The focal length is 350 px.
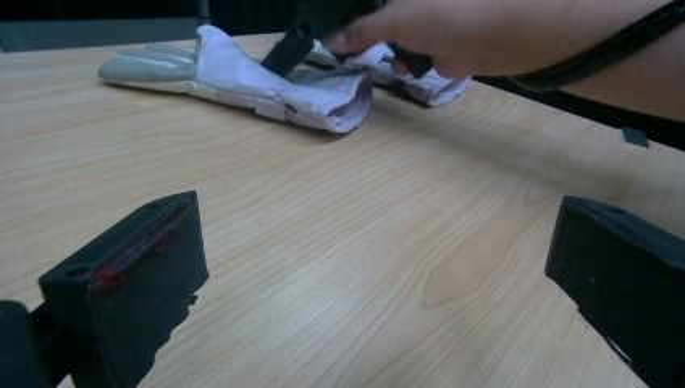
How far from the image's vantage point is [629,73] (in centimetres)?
21.0

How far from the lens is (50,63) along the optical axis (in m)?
0.355

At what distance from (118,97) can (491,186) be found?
321 mm

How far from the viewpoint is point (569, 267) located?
84 mm

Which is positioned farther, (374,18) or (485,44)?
(374,18)

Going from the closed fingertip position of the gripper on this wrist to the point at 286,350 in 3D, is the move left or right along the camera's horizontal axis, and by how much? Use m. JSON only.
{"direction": "left", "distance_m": 0.031}

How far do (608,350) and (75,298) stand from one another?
7.67 inches

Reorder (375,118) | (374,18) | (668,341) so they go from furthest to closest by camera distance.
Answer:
(375,118), (374,18), (668,341)

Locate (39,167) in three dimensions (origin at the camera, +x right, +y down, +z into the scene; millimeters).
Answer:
(-185, -17, 212)

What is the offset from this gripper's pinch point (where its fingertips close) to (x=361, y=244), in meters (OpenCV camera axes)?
(0.000, 0.020, 0.076)

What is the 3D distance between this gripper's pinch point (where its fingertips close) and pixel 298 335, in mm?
64

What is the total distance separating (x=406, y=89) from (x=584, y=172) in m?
0.187

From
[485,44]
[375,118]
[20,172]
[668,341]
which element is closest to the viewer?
[668,341]

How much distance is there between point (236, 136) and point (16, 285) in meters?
0.162

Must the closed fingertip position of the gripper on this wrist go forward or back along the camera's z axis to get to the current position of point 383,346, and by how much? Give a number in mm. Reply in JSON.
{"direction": "forward", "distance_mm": 29}

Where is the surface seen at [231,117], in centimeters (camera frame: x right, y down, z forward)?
(-9.5, -6.6, 30.0)

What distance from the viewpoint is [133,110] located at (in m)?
0.289

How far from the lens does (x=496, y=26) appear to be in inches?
9.33

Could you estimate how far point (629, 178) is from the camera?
29.1cm

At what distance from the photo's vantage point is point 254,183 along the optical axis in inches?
8.84

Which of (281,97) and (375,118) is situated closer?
(281,97)

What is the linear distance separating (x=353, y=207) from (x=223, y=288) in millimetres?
91

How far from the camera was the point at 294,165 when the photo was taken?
249mm

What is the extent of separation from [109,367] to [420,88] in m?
0.356

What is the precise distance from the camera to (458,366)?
13.9 cm

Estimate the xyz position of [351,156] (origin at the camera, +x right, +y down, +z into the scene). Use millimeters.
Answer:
(7, -29, 270)
